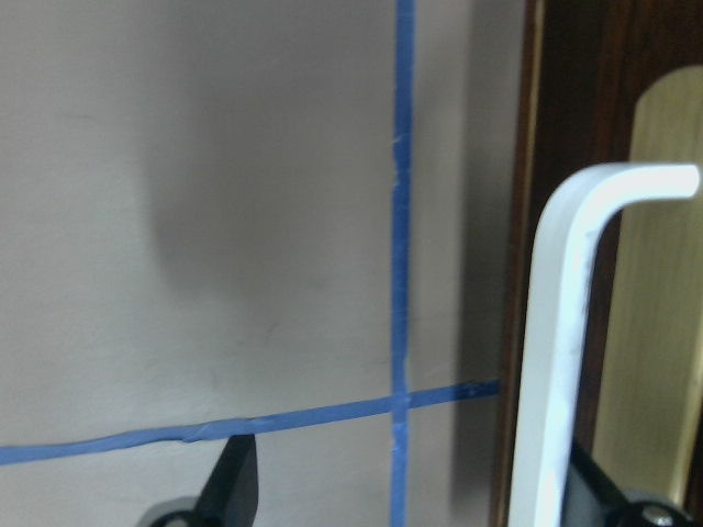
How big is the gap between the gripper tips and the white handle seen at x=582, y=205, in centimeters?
9.1 centimeters

